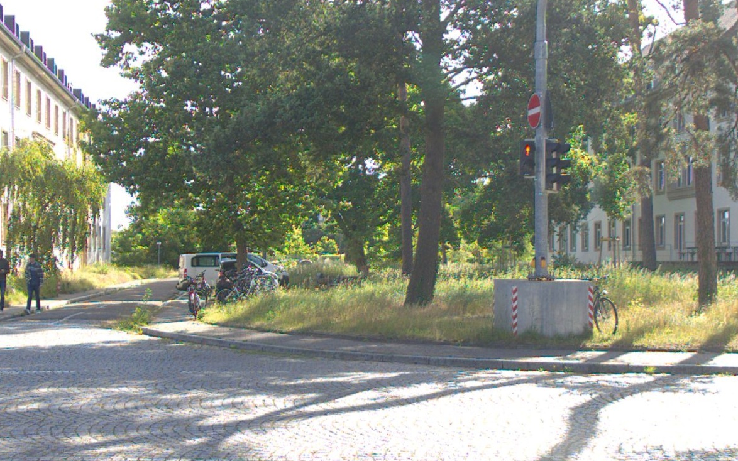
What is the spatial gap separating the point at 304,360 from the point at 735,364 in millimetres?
6339

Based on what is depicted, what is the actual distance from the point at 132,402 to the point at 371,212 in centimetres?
5258

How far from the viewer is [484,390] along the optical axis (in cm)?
1155

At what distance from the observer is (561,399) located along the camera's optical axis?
10.9 m

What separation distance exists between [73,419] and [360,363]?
6369mm

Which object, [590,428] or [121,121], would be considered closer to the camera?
[590,428]

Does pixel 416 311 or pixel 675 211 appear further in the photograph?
pixel 675 211

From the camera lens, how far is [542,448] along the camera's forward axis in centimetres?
823

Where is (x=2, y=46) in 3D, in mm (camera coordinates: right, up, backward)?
(-18178, 8729, -49505)

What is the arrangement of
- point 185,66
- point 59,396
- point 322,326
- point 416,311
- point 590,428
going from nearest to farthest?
point 590,428
point 59,396
point 322,326
point 416,311
point 185,66

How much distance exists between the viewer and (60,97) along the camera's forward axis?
65.4 meters

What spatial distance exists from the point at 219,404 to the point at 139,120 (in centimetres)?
2812

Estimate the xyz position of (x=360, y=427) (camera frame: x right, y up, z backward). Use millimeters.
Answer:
(-79, -1701, -9164)

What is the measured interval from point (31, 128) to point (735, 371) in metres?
48.9

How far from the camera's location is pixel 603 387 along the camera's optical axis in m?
12.0

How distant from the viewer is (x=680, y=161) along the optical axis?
65.9ft

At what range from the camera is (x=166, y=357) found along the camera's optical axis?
52.4 feet

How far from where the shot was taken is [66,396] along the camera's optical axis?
35.6 feet

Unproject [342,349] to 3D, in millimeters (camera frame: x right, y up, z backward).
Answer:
(-463, -1937, -17324)

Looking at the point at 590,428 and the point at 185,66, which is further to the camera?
the point at 185,66

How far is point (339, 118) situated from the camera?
22.2 m

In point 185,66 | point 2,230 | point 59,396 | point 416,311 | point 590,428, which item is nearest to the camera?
point 590,428

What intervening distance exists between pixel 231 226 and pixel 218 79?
18.4 feet
